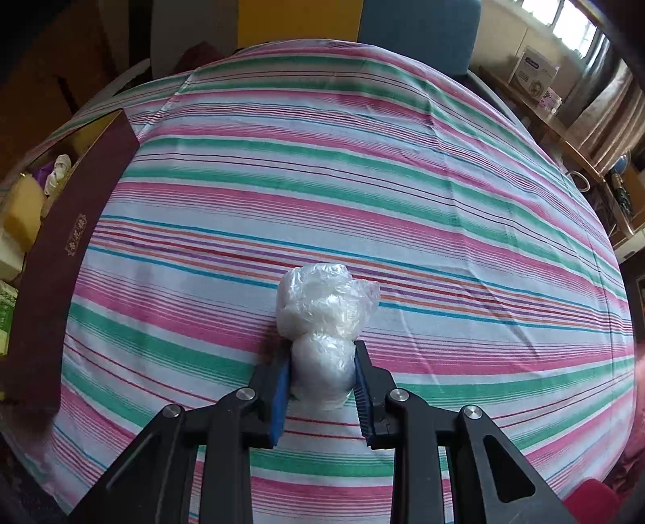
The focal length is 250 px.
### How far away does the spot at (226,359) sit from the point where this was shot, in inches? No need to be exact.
5 in

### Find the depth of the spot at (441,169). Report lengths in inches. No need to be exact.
8 in

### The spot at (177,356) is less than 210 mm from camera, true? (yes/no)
Yes

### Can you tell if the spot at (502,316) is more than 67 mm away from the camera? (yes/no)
Yes

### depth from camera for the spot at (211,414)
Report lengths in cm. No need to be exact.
7 cm

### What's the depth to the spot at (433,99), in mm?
237 mm

